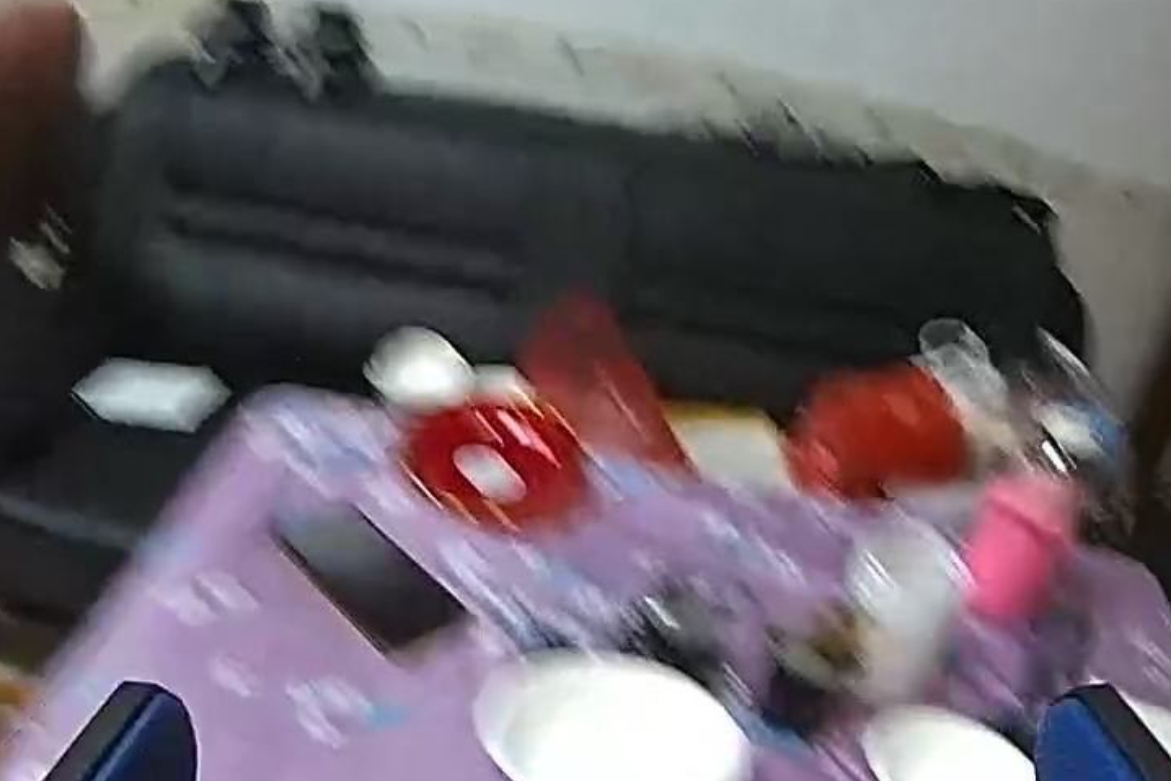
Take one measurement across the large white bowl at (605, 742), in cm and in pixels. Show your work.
Real size ≈ 16.2 cm
Opposite edges: (475, 719), (753, 769)
Size in the image = √((753 - 475)² + (769 - 719)²) = 282 px
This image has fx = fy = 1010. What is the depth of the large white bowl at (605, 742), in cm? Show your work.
Distance = focal length · real size / size in the image = 1010 · 16.2 / 282 = 58.0 cm
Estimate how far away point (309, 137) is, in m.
1.586
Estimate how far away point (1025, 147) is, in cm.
184.8
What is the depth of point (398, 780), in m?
0.556
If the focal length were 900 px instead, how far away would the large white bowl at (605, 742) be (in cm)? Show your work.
Distance = focal length · real size / size in the image = 900 · 16.2 / 282 = 51.7 cm
